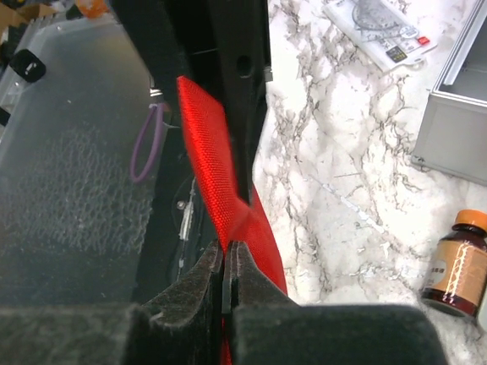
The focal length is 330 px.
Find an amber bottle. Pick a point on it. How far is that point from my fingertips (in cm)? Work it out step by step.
Where the fingertips would meet: pixel (228, 245), depth ≈ 14.9 cm
Amber bottle: pixel (457, 263), depth ≈ 29.4 cm
Forward = object depth − fingertip depth = 29.4 − 14.9 = 14.5 cm
Right of the fingertips ≈ 19.8 cm
Down from the fingertips ≈ 3.4 cm
Straight-line distance = √(forward² + right² + down²) = √(14.5² + 19.8² + 3.4²) = 24.8 cm
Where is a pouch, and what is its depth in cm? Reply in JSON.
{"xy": [212, 161], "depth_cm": 13.5}
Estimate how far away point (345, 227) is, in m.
0.381
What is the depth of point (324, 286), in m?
0.361
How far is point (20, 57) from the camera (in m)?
0.671
